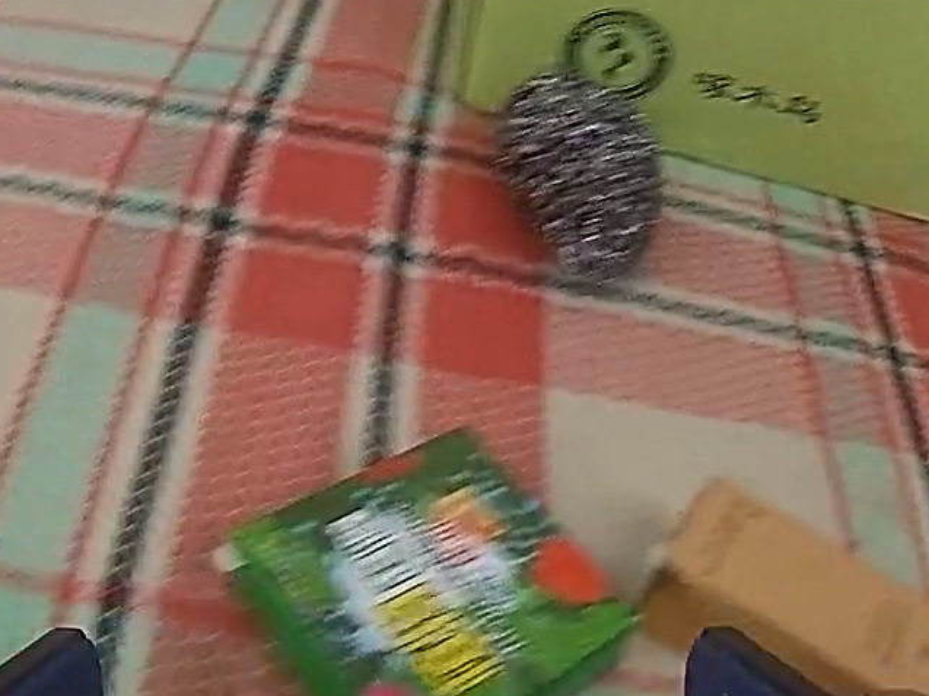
Keeping the green packet @ (426, 617) visible while masking the steel scouring ball @ (579, 172), from which side of the image should a card slide in: left or right? Right.
Sweeping across the picture rightward, which of the steel scouring ball @ (579, 172) or the green packet @ (426, 617) gets touched first? The green packet.
